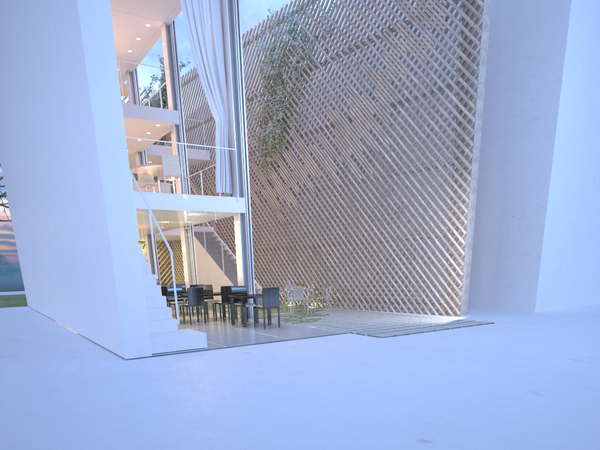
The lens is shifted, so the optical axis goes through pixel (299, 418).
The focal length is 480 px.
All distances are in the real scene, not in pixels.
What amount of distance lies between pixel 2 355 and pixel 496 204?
5.82 metres

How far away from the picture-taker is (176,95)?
6666mm

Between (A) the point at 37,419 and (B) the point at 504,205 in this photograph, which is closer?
(A) the point at 37,419

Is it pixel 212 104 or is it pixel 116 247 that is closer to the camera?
pixel 116 247

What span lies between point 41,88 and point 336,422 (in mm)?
4452

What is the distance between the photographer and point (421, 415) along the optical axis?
6.73ft

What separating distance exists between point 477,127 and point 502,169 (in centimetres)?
97

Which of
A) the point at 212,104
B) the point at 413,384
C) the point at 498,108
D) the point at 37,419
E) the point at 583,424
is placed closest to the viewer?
the point at 583,424

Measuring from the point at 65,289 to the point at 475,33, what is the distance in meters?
5.06

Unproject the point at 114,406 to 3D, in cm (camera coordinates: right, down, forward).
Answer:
(-89, -6, 232)

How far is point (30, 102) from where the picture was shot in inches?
192

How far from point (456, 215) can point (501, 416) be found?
4329mm

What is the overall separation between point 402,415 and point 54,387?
197cm

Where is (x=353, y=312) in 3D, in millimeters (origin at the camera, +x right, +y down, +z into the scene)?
(719, -1425, 6466)

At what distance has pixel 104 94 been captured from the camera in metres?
3.04

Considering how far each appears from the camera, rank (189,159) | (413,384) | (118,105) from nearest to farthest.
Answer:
(413,384)
(118,105)
(189,159)

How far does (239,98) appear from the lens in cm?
533

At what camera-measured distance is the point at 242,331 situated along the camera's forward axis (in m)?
4.81

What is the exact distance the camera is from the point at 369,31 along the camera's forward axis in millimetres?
5830

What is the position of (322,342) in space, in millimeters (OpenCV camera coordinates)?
(191, -647, 4082)

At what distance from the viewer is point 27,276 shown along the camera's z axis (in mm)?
8589

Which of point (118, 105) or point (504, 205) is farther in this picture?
point (504, 205)

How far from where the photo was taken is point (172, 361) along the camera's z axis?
135 inches
